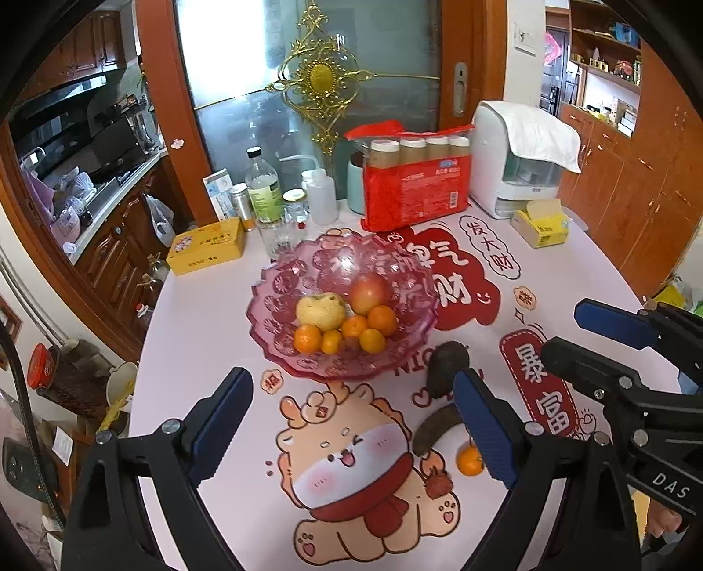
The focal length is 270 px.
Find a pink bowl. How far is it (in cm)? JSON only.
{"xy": [325, 264], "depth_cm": 47.3}
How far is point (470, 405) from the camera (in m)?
0.09
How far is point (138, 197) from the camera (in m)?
1.23
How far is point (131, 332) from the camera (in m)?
1.05
